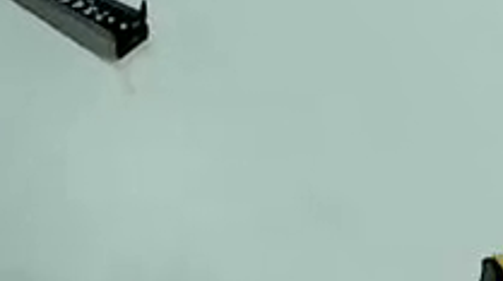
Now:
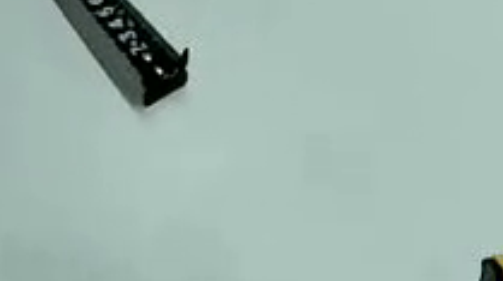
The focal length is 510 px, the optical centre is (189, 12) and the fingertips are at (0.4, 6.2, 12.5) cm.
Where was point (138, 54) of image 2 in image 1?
[103, 19]
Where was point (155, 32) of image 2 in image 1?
[113, 1]
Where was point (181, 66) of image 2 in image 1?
[141, 19]
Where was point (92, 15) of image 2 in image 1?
[57, 4]
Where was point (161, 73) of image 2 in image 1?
[124, 27]
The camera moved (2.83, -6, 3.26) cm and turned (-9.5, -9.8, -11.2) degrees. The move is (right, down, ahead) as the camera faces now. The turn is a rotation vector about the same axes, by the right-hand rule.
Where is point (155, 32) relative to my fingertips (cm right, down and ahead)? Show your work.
In image 1: (113, 1)
Lens distortion: small
Corrected for the turn = (113, 1) rotated by (9.5, 9.8, 11.2) degrees = (212, -90)
Disparity in y = -90 − 32 = -122 px
Pixels from centre = -90 − 12 = -102 px
Depth = (focal length × move down − pixels from centre × move ahead) ÷ disparity = (510 × (-6) − (-102) × 3.26) ÷ (-122) = (-3060 − (-332.52)) ÷ (-122) = -2727.48 ÷ (-122) = 22.4 cm
Right of the camera = (x − centre x) × depth ÷ focal length = (155 − 189) × 22.4 ÷ 510 = -1.5 cm
Down from the camera = (y − centre y) × depth ÷ focal length = (32 − 12) × 22.4 ÷ 510 = 0.9 cm
From the fingertips = (right, down, depth) − fingertips = (-1.5, 0.9, 22.4) − (0.4, 6.2, 12.5) = (-1.9, -5.3, 9.9) cm
Between the fingers? no
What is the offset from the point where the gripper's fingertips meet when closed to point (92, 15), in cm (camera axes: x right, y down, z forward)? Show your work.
In image 1: (57, 4)
Lens distortion: small
Corrected for the turn = (57, 4) rotated by (9.5, 9.8, 11.2) degrees = (157, -97)
Disparity in y = -97 − 15 = -112 px
Pixels from centre = -97 − 12 = -109 px
Depth = (focal length × move down − pixels from centre × move ahead) ÷ disparity = (510 × (-6) − (-109) × 3.26) ÷ (-112) = (-3060 − (-355.34)) ÷ (-112) = -2704.66 ÷ (-112) = 24.1 cm
Right of the camera = (x − centre x) × depth ÷ focal length = (92 − 189) × 24.1 ÷ 510 = -4.6 cm
Down from the camera = (y − centre y) × depth ÷ focal length = (15 − 12) × 24.1 ÷ 510 = 0.1 cm
From the fingertips = (right, down, depth) − fingertips = (-4.6, 0.1, 24.1) − (0.4, 6.2, 12.5) = (-5.0, -6.1, 11.6) cm
Between the fingers? no
